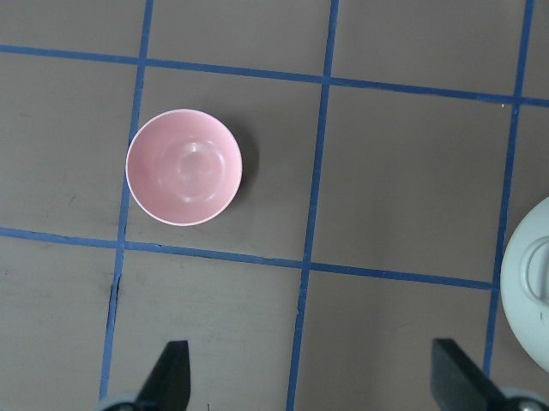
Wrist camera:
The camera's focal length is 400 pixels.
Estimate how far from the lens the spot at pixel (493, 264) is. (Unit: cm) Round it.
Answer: Approximately 50 cm.
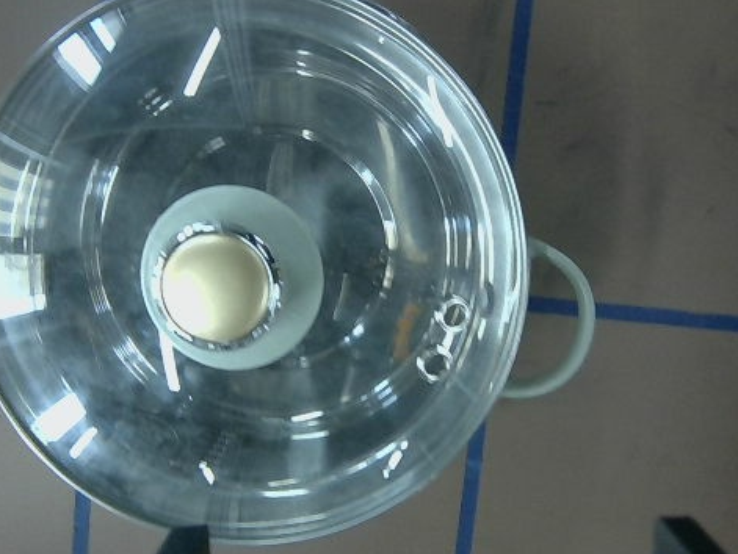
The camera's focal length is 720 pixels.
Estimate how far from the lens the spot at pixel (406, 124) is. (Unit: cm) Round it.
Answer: Approximately 32 cm.
